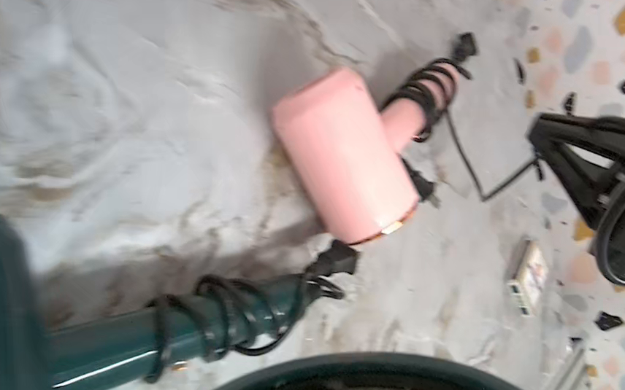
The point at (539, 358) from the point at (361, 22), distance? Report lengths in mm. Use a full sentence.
From the point at (539, 358) to the point at (361, 22) it is 507 mm.

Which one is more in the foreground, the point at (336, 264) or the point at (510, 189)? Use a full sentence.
Of the point at (510, 189) and the point at (336, 264), the one nearer the lens is the point at (336, 264).

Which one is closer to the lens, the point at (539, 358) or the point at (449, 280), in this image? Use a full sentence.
Out of the point at (539, 358) and the point at (449, 280), closest to the camera is the point at (449, 280).

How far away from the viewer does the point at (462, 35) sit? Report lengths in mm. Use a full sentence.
Measured from the camera, the point at (462, 35) is 614 mm away.

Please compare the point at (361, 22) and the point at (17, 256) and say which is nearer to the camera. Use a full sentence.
For the point at (361, 22) versus the point at (17, 256), closer to the camera is the point at (17, 256).

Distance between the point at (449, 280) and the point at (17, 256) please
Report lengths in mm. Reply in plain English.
Straight-line distance, the point at (449, 280) to the point at (17, 256): 422 mm.

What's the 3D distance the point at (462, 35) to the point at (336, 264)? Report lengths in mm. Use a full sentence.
In the real scene, the point at (462, 35) and the point at (336, 264) are separated by 384 mm, point to point.

